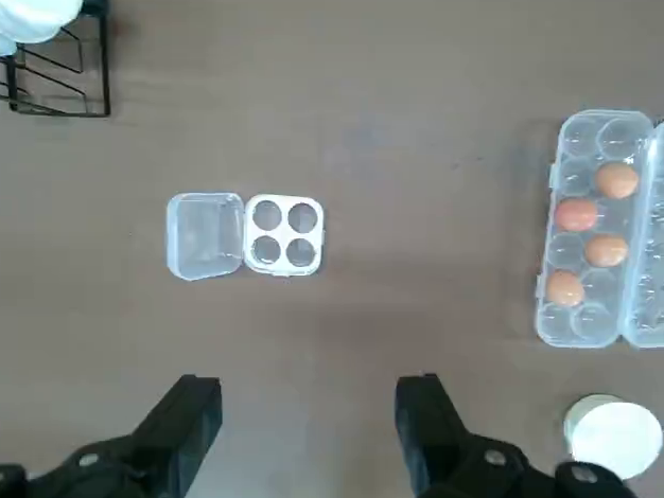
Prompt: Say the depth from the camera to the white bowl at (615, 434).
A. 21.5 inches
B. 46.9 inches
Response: A

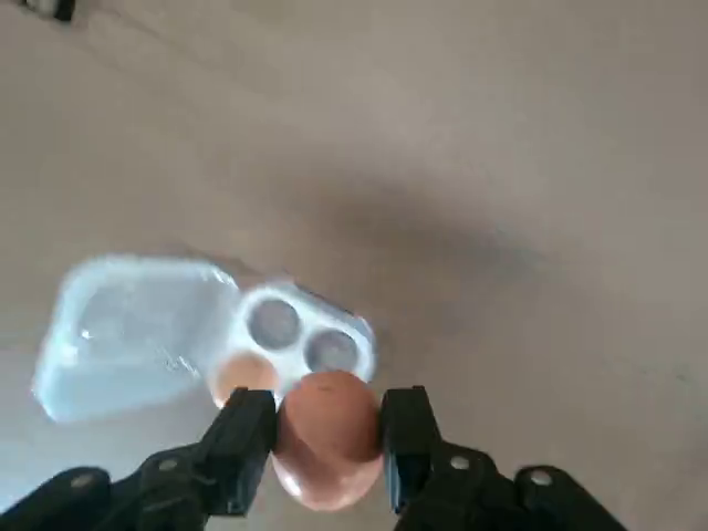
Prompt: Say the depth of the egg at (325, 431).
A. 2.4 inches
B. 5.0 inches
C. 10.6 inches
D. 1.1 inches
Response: B

